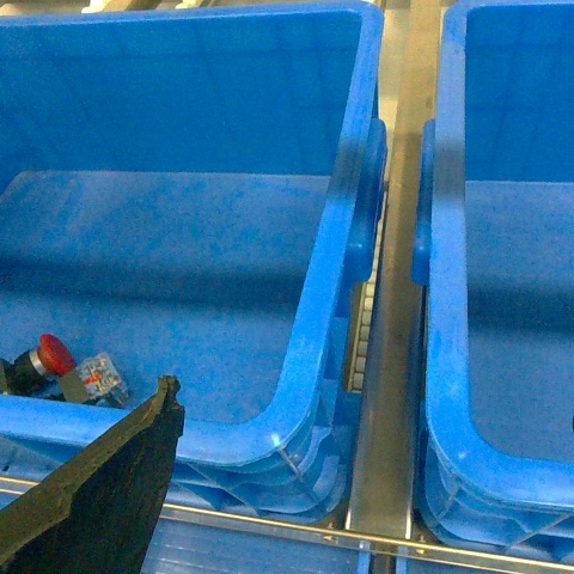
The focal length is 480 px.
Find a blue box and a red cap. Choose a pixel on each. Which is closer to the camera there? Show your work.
Blue box: pixel (164, 176), depth ≈ 48.6 cm
Red cap: pixel (55, 358), depth ≈ 35.0 cm
Compare the depths: 35.0 < 48.6
Closer: red cap
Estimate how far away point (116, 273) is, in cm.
43.0
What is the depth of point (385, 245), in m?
0.392
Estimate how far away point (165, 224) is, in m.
0.454
